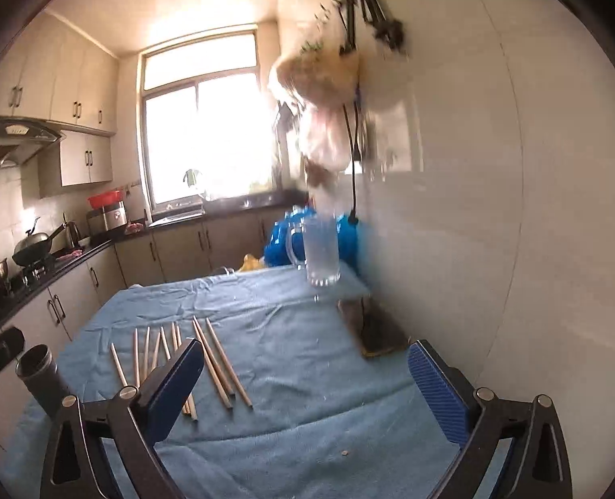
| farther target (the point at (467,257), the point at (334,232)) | The point at (334,232) |
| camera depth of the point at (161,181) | 190.4 cm |
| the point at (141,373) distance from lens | 29.1 cm |
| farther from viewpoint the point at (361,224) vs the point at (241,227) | The point at (241,227) |
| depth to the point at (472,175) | 30.3 cm |
